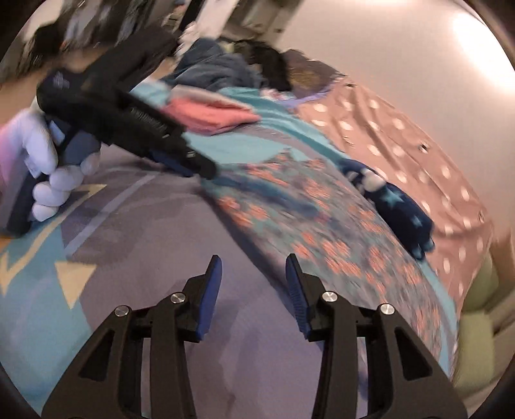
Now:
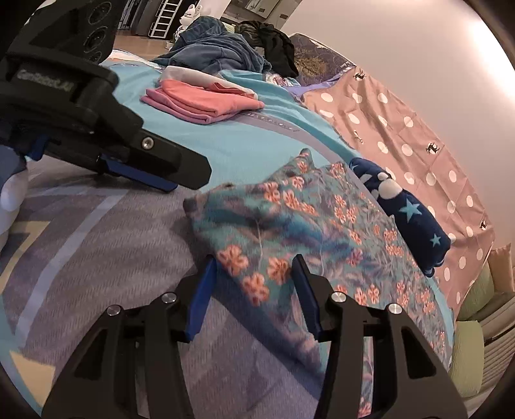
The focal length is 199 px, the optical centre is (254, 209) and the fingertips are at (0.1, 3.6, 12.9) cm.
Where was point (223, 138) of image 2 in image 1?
[224, 143]
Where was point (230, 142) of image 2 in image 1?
[229, 146]
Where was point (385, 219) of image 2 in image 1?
[361, 202]
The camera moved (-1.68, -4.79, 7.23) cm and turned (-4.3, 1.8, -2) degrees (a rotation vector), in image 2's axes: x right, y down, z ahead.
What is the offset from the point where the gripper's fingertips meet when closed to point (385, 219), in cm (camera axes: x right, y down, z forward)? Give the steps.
In image 1: (361, 202)
Lens distortion: too large to triangulate
Depth ≈ 26.6 cm
Right of the camera ≈ 20.8 cm
Down from the camera ≈ 1.6 cm
Offset = (right, down, depth) - fingertips = (20.8, 1.6, 26.6) - (0.1, 3.6, 12.9) = (20.7, -2.0, 13.7) cm
Between the fingers? no
